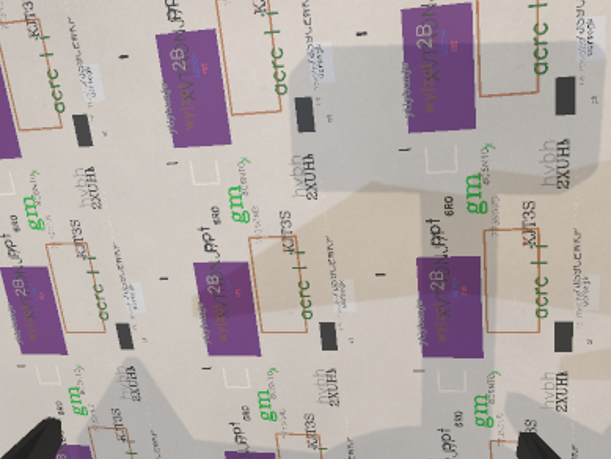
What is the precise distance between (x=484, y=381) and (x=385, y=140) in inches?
2.39

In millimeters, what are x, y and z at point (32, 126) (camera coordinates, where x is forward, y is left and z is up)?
(173, 64, 24)

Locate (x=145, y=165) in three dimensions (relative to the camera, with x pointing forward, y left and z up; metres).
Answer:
(0.171, 0.037, 0.015)

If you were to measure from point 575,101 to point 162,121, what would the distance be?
8.8 centimetres

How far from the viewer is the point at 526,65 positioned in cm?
14.6

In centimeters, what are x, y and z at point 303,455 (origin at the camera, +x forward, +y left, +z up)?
(18.8, 0.0, -5.8)

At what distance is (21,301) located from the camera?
19.1 centimetres

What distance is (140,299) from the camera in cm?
18.3

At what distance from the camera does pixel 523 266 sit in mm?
160

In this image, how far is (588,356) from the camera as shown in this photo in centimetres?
16.3

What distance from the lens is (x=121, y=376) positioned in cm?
19.2

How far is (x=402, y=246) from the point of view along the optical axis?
16.4 centimetres

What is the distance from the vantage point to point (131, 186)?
0.173 m

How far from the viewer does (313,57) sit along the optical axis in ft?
0.507

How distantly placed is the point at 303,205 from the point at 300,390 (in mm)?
48
